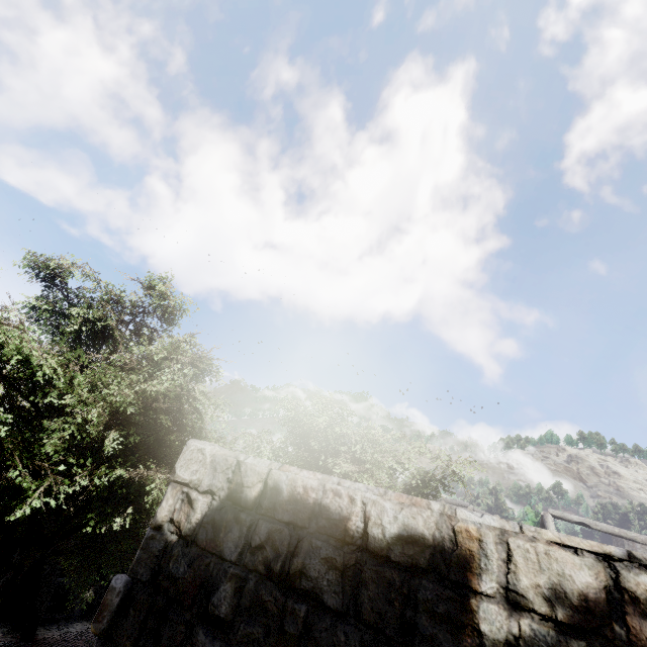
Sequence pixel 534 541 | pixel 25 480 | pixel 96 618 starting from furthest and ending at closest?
1. pixel 25 480
2. pixel 96 618
3. pixel 534 541

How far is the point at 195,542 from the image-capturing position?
2.99m

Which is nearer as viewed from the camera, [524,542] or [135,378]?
[524,542]

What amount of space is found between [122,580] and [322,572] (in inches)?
76.3

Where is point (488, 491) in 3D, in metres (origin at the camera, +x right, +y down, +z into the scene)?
(32.92, 33.53, 64.44)

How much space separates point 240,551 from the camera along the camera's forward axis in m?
2.80

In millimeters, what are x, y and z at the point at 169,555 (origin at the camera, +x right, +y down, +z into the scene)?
(-1433, 2157, 3008)

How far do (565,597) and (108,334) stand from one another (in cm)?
826

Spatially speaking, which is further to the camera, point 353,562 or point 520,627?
point 353,562

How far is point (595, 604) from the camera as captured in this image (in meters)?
1.91

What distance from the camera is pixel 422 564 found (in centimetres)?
231

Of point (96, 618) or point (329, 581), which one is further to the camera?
point (96, 618)

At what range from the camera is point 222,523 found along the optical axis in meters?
3.00

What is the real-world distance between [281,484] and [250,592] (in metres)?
0.80

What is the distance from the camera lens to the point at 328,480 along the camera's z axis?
290 cm

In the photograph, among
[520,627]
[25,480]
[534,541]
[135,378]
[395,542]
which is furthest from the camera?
[135,378]

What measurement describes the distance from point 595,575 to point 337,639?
5.64ft

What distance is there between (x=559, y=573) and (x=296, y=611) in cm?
182

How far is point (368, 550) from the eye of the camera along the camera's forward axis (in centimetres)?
247

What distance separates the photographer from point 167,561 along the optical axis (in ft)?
9.78

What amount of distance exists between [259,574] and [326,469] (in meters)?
9.85

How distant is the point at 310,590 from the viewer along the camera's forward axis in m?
2.46

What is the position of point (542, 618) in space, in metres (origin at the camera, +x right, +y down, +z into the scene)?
(1.32, 1.78, 1.96)
